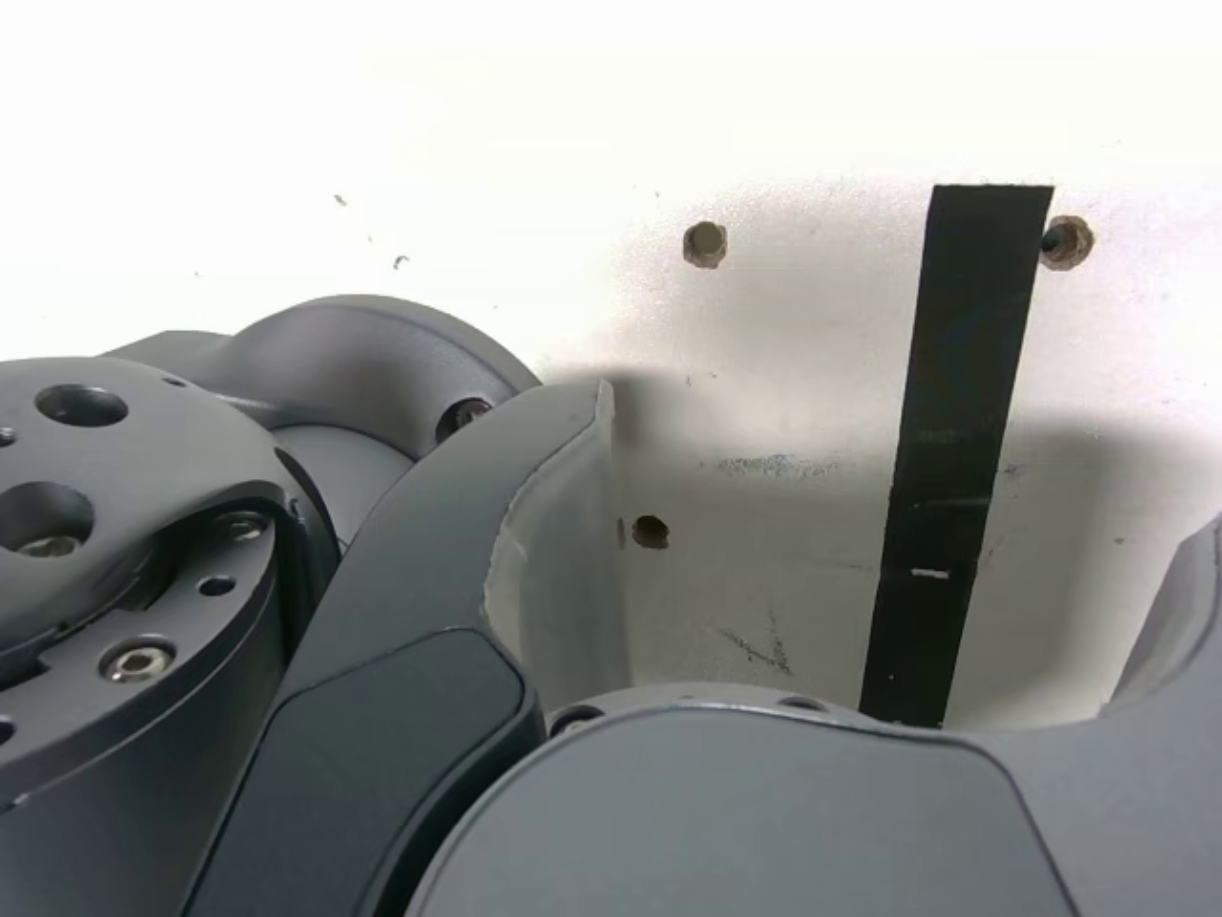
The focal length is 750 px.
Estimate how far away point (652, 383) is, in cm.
16.0
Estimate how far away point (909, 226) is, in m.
0.14
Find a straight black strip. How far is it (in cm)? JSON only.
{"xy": [955, 461], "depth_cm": 15.3}
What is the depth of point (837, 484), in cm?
16.1
